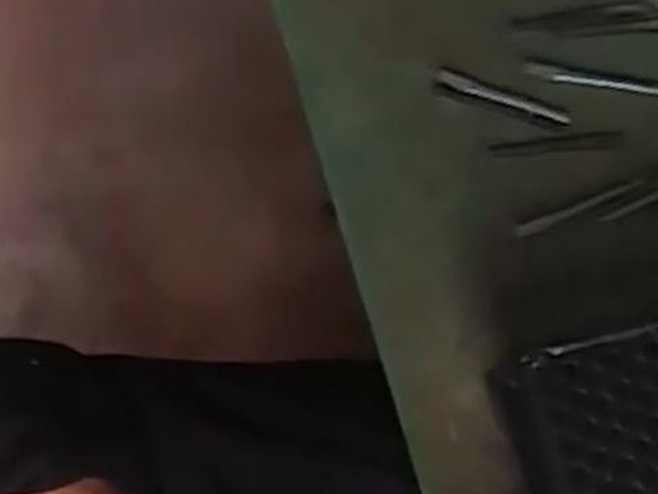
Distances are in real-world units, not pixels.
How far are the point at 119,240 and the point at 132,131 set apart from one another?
12.3 cm

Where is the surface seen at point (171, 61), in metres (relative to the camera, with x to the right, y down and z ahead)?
(-0.179, -0.208, 1.215)

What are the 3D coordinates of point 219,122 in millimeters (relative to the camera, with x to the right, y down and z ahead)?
(-117, -130, 1123)

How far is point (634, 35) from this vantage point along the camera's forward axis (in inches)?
20.62

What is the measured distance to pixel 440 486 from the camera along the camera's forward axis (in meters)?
0.434

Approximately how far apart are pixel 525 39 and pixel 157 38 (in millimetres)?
780

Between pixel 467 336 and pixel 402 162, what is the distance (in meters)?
0.094

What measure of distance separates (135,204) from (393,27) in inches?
26.09

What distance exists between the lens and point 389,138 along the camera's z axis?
50.5cm

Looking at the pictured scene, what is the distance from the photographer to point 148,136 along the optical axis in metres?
1.154

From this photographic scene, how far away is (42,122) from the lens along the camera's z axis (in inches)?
47.33

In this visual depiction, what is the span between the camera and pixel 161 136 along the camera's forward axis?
1148 millimetres

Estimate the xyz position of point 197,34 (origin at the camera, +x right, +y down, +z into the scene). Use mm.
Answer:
(-151, -242, 1233)

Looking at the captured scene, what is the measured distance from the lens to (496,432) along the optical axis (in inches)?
17.41

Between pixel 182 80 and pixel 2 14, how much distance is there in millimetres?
226

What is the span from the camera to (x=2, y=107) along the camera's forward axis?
3.992 feet

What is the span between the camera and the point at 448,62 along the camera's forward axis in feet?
1.714
